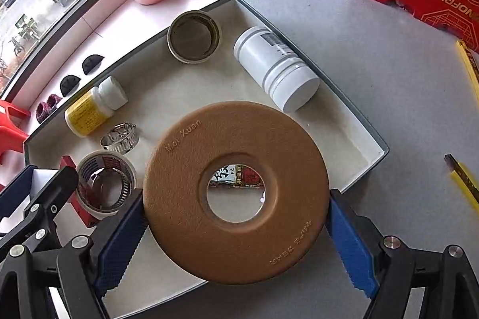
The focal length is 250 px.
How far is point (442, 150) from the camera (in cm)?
16.6
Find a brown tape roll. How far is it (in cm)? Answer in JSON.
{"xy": [217, 135], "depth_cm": 11.0}
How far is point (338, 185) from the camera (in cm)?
17.2
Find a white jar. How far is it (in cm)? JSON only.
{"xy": [270, 62], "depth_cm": 17.7}
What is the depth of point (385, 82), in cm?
20.2
